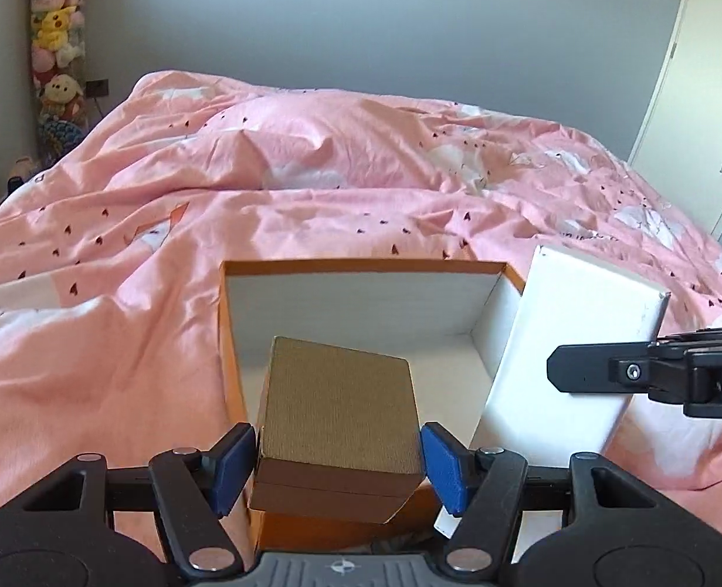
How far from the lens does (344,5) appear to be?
1510mm

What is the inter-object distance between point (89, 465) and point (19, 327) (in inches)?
12.68

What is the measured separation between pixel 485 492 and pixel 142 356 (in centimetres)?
33.0

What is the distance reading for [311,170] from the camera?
2.087 ft

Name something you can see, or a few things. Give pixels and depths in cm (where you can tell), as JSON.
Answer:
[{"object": "pink bedspread", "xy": [47, 346]}, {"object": "small brown box", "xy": [338, 422], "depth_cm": 13.0}]

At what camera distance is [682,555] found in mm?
48

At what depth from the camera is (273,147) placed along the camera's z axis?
0.640m

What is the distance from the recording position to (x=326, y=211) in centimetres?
51.0

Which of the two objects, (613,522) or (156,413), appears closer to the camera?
(613,522)

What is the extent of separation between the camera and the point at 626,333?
146 mm

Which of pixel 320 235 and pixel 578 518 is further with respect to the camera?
pixel 320 235

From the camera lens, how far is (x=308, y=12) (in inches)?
59.67

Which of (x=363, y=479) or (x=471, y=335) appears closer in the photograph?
(x=363, y=479)

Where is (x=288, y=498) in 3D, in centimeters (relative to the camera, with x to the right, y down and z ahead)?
(-2.3, 6.6, 12.9)

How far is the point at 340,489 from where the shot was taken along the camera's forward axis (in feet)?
0.413

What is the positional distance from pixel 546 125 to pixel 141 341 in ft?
3.382

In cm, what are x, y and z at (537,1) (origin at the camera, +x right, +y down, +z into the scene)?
(78.4, -129.7, 149.8)

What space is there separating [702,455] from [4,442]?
561 mm
